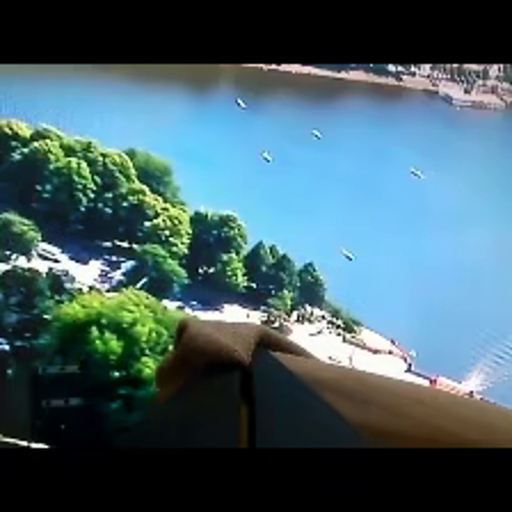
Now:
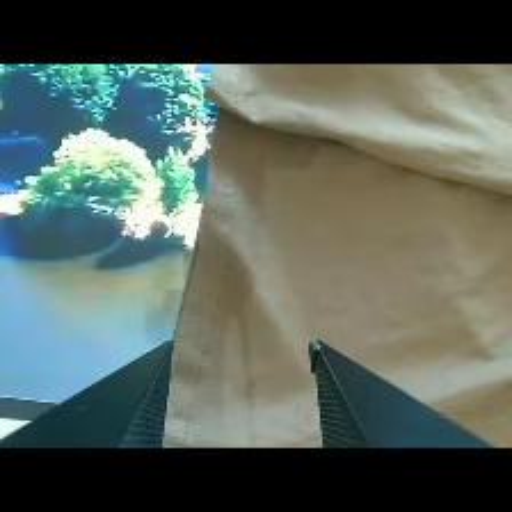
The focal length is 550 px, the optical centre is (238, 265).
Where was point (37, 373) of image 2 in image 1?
out of view
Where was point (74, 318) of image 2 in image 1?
out of view
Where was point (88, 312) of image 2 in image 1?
out of view
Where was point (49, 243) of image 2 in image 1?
out of view
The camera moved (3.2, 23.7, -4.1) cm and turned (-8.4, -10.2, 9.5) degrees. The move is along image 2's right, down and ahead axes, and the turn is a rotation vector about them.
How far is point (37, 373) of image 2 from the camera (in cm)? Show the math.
Same point in image 1: out of view, so can't triangulate
Depth by eye ≈ 34.2 cm
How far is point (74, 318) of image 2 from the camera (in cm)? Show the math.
Same point in image 1: out of view, so can't triangulate
Depth by eye ≈ 34.4 cm
